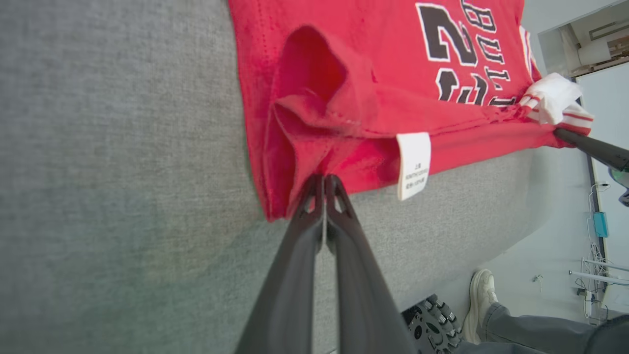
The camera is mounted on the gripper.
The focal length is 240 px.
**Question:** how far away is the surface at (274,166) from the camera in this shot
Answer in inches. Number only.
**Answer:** 4.3

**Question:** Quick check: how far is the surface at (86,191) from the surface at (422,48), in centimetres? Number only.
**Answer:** 20.9

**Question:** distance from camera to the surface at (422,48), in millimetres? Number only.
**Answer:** 176

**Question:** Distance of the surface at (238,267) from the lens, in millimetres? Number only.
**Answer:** 106

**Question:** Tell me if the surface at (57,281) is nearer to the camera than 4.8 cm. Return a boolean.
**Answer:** False

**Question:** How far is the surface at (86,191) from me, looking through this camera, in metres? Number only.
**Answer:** 0.077

